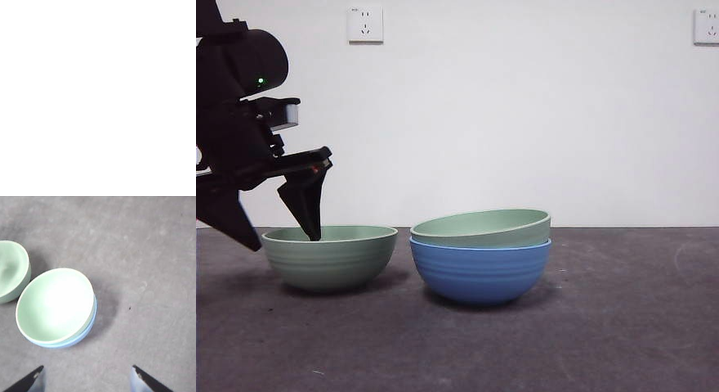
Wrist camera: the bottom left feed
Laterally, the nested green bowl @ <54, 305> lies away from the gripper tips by 6.2 cm to the left.
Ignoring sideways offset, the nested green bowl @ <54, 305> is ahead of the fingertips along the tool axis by 31.9 cm.
